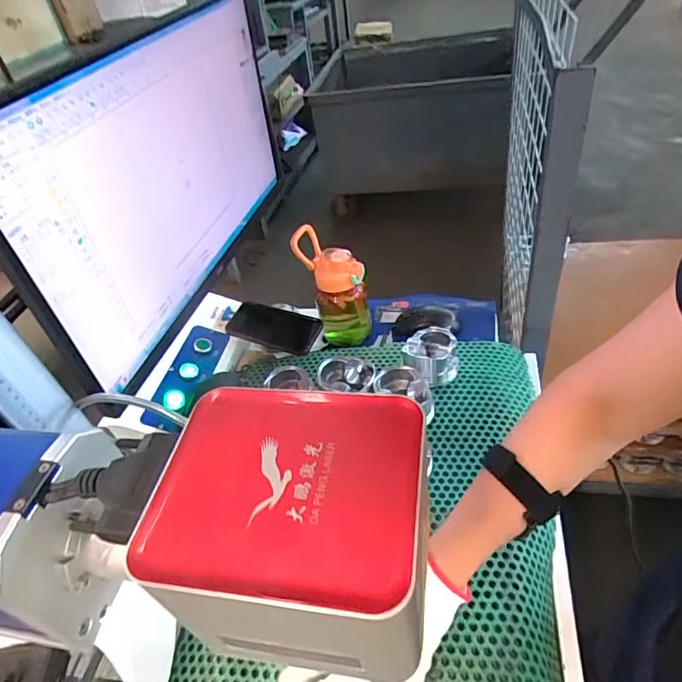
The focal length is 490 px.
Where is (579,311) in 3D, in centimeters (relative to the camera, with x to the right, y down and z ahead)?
(77.0, -9.6, 157.5)

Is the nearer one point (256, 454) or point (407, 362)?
point (256, 454)

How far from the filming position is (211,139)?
2.009ft

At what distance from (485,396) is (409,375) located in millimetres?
116

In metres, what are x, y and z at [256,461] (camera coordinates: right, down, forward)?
(-0.039, 0.056, 0.228)

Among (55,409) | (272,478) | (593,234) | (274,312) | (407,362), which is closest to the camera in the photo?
(272,478)

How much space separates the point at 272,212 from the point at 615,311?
1.729 meters

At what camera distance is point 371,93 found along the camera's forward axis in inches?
78.44

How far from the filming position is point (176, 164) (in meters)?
0.539

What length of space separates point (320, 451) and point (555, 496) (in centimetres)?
24.8

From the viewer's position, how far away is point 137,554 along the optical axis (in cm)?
19.8

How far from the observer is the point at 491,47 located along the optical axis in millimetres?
2431

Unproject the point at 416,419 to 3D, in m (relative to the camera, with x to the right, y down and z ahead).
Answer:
(0.036, 0.038, 0.235)

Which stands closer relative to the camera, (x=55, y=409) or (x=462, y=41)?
(x=55, y=409)

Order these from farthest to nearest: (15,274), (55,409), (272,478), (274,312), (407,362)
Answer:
1. (274,312)
2. (407,362)
3. (55,409)
4. (15,274)
5. (272,478)

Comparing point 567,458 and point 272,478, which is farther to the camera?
point 567,458

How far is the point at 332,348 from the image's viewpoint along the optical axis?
2.760 feet

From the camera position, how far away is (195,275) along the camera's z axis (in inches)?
23.62

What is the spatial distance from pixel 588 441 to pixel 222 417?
0.914 feet

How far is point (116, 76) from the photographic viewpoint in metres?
0.441

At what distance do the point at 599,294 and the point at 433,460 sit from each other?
1.185 metres

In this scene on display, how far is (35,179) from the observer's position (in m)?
0.382

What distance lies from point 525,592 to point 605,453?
0.737ft
